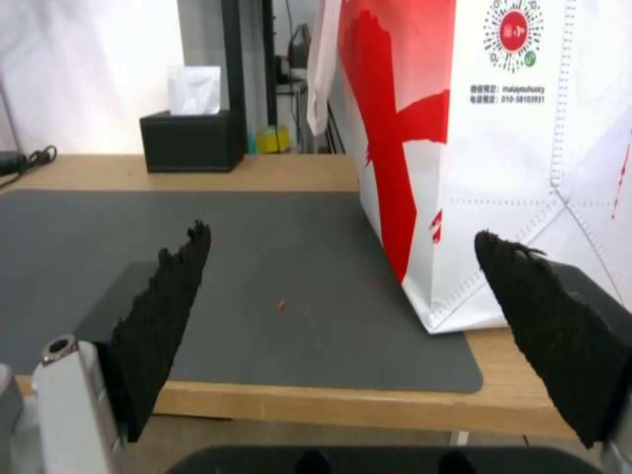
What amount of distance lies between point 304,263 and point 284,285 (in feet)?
0.154

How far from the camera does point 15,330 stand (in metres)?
0.327

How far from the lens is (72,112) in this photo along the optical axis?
892mm

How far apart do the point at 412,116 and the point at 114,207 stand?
1.766ft

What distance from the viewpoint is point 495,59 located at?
244 mm

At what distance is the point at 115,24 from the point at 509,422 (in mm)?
1024

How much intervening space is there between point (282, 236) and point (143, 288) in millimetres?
400

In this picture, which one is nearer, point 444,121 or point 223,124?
point 444,121

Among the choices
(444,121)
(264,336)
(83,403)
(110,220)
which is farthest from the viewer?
(110,220)

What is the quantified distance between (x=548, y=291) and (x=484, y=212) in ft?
0.653

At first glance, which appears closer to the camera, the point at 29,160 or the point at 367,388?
the point at 367,388

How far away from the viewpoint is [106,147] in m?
0.910

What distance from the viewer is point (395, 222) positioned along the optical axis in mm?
313

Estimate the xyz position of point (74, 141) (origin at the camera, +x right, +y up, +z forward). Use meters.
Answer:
(-0.702, 0.206, 0.915)

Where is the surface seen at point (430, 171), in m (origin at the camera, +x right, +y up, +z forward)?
(0.094, 0.041, 0.270)

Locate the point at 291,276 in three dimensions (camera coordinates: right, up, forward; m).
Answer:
(-0.033, -0.037, 0.397)

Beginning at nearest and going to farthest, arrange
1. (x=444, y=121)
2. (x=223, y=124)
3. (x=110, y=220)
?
(x=444, y=121)
(x=110, y=220)
(x=223, y=124)

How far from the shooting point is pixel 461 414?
25.7 cm

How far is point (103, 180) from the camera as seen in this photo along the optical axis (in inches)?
27.69

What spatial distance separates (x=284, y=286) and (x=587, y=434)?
0.321 metres

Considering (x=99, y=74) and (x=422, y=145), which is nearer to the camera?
(x=422, y=145)

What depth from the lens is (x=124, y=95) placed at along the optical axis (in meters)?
0.867

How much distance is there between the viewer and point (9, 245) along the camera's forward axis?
1.499ft
